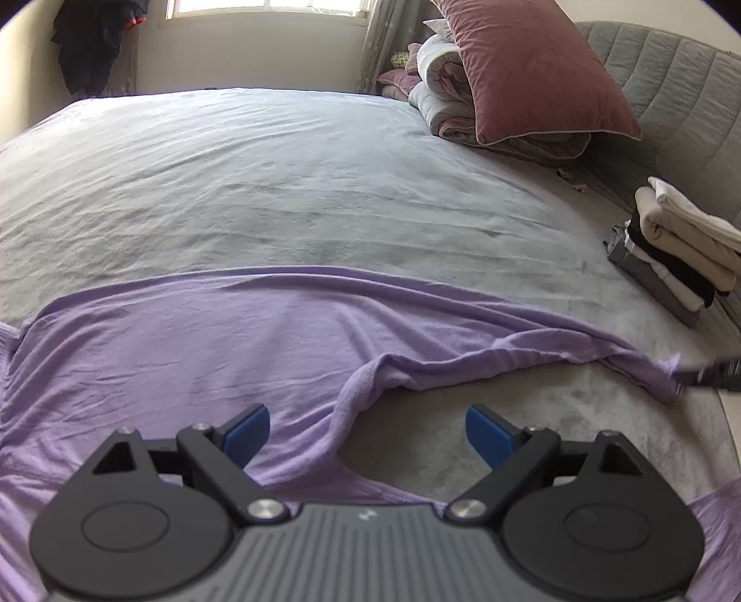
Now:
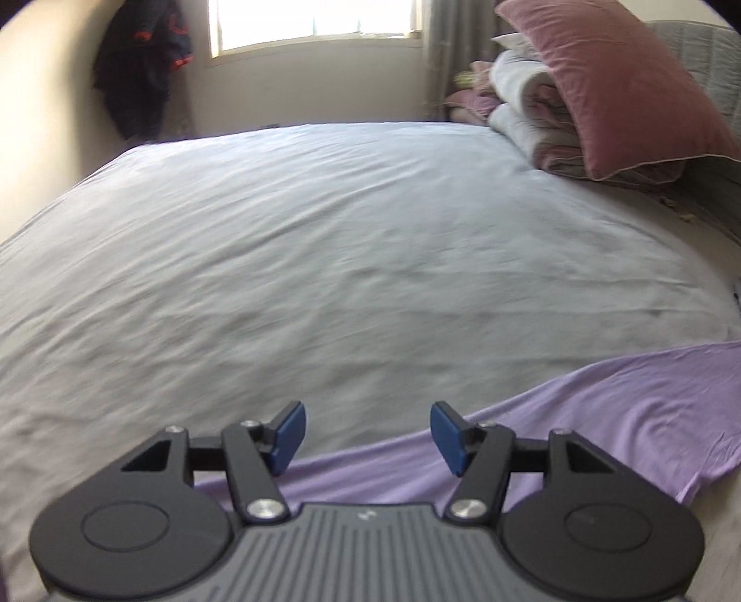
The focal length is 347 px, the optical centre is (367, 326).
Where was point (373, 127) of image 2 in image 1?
[297, 93]
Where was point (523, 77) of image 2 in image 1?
[435, 55]
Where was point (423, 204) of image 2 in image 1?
[305, 148]
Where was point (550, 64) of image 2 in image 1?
[460, 44]
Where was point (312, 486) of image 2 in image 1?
[152, 296]
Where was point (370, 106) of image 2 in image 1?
[307, 77]
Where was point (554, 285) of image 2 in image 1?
[391, 202]
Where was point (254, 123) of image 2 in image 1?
[194, 86]
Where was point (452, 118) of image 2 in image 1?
[382, 94]
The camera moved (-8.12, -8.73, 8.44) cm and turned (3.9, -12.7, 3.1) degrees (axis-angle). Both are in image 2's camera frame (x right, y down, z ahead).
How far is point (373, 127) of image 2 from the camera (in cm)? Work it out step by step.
In image 1: (297, 93)
Lens distortion: too large to triangulate
Depth by eye ≈ 104.4 cm
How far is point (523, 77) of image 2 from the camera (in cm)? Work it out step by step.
In image 1: (435, 55)
Lens distortion: too large to triangulate
Depth by eye ≈ 63.2 cm
